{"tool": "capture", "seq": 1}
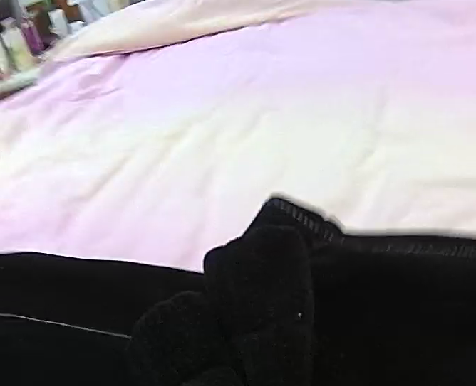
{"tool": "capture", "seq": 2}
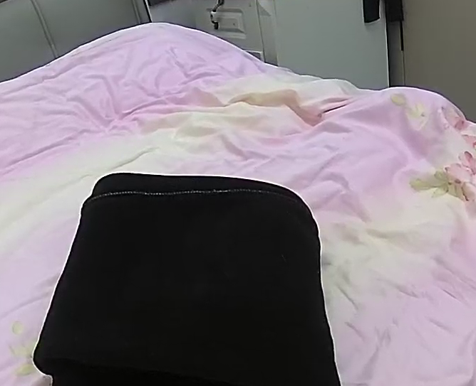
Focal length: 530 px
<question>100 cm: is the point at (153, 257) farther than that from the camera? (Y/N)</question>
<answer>N</answer>
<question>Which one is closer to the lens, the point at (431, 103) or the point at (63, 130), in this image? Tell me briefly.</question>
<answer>the point at (431, 103)</answer>
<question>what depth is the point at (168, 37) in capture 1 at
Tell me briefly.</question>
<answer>Depth: 87 cm.</answer>
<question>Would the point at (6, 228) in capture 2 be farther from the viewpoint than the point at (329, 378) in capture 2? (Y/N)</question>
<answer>Y</answer>
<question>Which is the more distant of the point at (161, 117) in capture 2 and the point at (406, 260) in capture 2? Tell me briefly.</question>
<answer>It would be the point at (161, 117) in capture 2.</answer>
